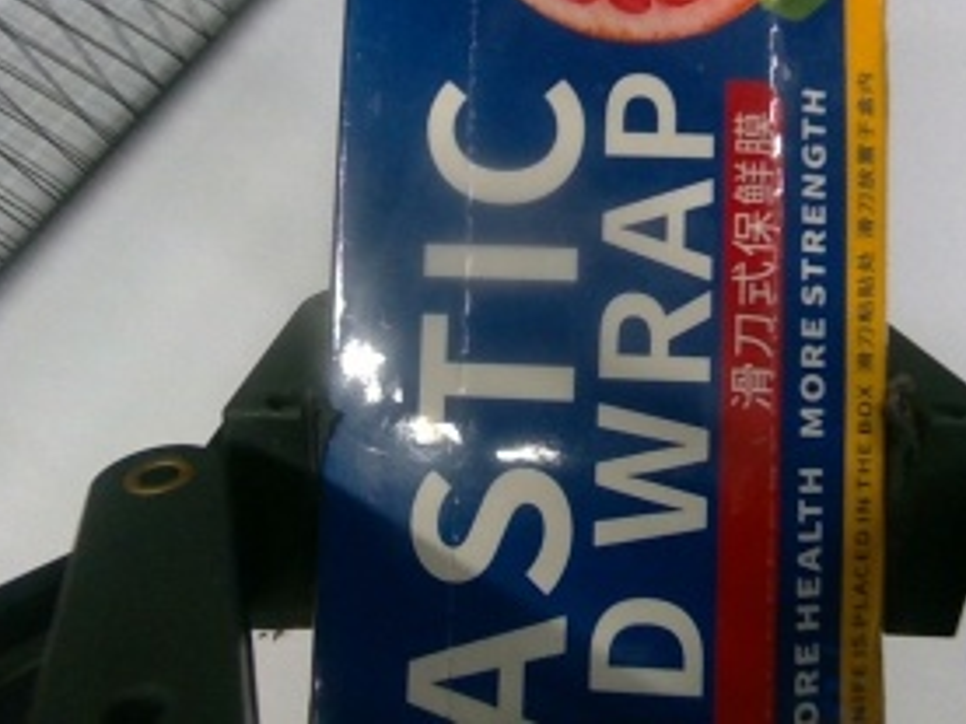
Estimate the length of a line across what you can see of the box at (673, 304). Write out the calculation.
Physical size ≈ 4.5 cm
Edges: (337, 304), (883, 304)
Apparent size = 883 - 337 = 546 px
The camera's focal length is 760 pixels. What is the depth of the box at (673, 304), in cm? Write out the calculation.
Depth = focal length · physical size / apparent size = 760 · 4.5 / 546 = 6.3 cm
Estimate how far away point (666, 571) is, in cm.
6.1
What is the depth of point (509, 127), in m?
0.06
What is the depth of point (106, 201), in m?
0.27
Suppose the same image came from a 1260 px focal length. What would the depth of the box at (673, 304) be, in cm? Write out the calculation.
Depth = focal length · physical size / apparent size = 1260 · 4.5 / 546 = 10.4 cm
